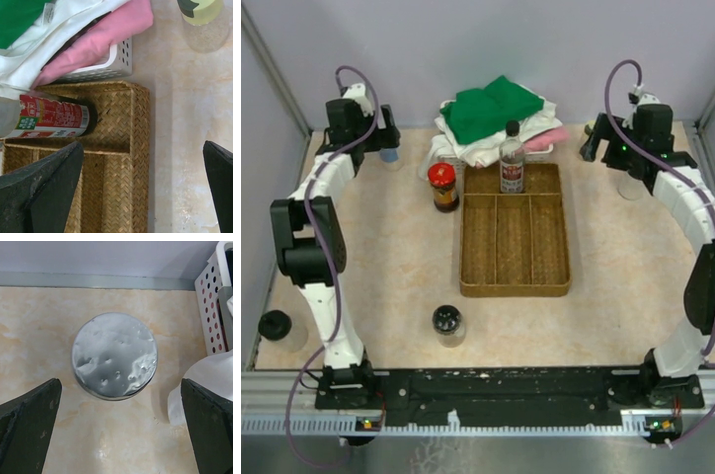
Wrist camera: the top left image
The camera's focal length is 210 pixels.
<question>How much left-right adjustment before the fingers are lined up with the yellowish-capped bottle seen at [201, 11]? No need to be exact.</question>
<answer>Right: 60 mm.</answer>
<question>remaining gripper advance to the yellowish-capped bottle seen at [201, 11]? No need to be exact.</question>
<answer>151 mm.</answer>
